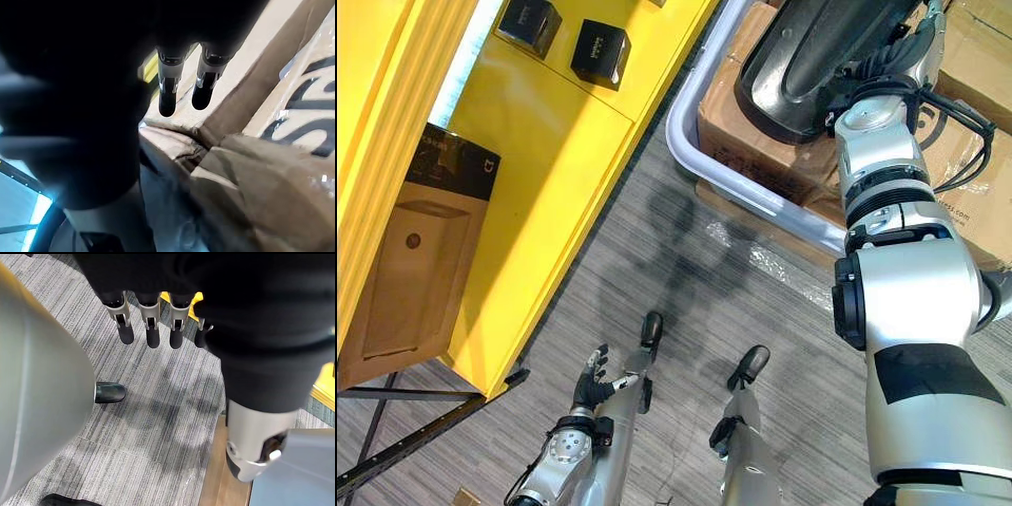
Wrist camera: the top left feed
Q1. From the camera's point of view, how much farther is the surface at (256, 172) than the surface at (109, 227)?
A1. About 2.0 inches.

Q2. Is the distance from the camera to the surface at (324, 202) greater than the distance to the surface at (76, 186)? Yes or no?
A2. Yes.

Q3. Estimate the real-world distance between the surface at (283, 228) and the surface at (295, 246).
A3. About 0.3 inches.

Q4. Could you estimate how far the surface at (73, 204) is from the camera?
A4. About 2.7 inches.

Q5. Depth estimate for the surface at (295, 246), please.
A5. About 3.7 inches.

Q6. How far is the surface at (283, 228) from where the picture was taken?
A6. About 3.9 inches.

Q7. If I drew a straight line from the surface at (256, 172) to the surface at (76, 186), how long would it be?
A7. About 4.1 inches.

